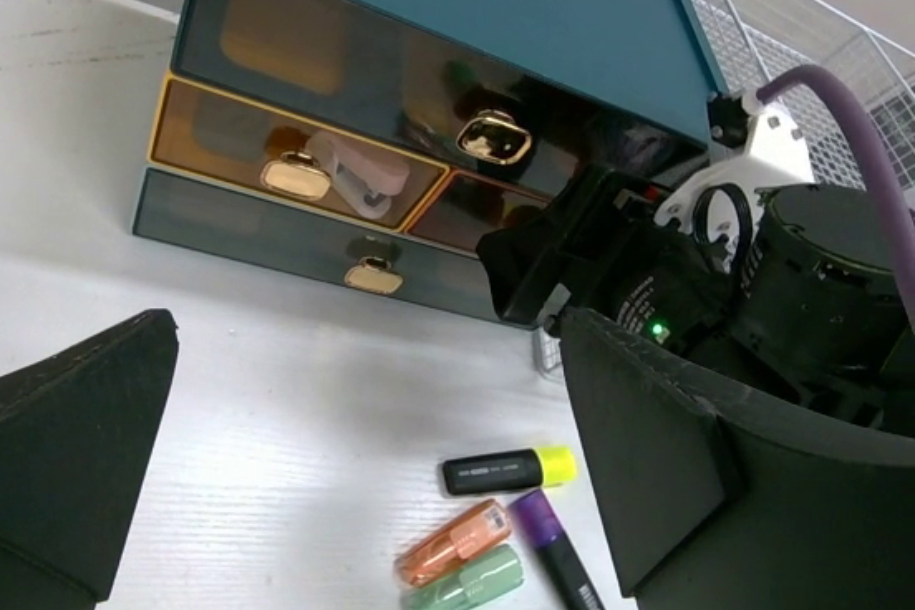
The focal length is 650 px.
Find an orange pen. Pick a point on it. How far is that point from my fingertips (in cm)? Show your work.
Where the fingertips would meet: at (363, 322), depth ≈ 14.9 cm
Orange pen: at (481, 527), depth ≈ 42.1 cm
Forward = object depth - fingertip depth = 42.1 - 14.9 = 27.2 cm
Right of the fingertips ≈ 6.6 cm
Down from the fingertips ≈ 16.4 cm
Total distance = sqrt(forward^2 + right^2 + down^2) = sqrt(27.2^2 + 6.6^2 + 16.4^2) = 32.4 cm
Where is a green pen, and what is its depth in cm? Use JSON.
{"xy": [493, 574], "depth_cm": 40.8}
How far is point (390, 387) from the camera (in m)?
0.464
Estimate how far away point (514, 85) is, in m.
0.327
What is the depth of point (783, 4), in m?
0.579
